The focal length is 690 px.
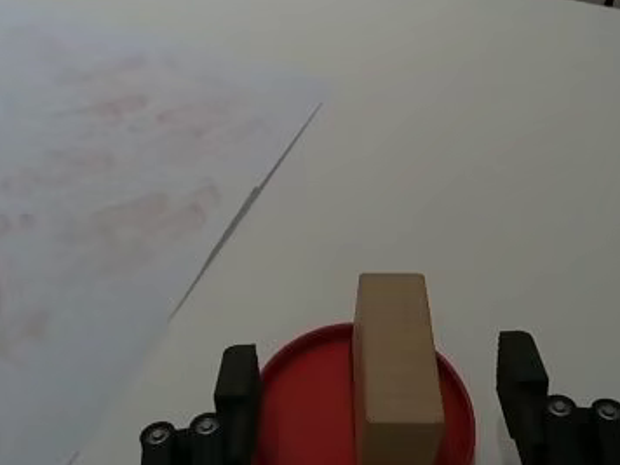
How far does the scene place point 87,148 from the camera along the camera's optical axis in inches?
11.58

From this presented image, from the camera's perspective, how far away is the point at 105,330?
0.765ft

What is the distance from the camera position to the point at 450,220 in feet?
0.867

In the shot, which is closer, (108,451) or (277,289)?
(108,451)

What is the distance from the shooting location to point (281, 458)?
196 mm

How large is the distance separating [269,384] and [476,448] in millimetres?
64

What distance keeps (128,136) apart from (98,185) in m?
0.031

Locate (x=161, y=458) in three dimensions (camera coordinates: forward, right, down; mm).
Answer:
(150, -31, 47)

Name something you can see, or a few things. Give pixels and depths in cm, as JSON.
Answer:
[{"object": "tan wooden stamp", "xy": [394, 370], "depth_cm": 17.7}]

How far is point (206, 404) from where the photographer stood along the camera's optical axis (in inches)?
8.43

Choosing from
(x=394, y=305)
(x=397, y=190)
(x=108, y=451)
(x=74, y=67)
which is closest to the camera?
(x=394, y=305)

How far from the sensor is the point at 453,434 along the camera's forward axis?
7.85 inches

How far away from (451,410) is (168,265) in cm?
11.2

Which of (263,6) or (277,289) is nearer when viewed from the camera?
(277,289)

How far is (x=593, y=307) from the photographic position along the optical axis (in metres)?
0.235

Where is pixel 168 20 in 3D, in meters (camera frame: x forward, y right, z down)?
(0.363, -0.075, -0.113)

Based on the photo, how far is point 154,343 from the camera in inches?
9.05

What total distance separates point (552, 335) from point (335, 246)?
0.273 ft
